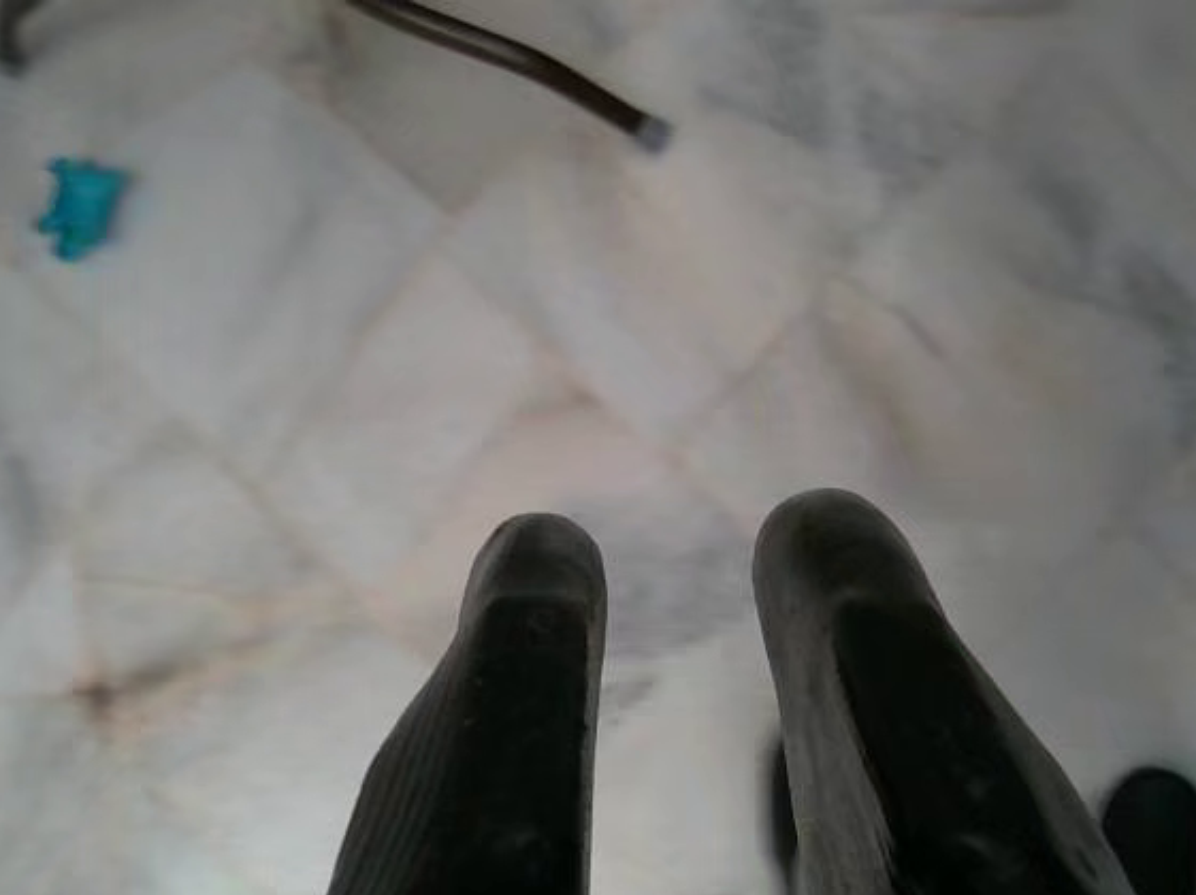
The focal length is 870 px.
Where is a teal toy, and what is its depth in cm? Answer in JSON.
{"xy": [90, 190], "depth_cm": 80.9}
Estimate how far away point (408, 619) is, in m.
0.715
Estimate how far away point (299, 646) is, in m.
0.728
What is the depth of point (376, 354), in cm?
75.8
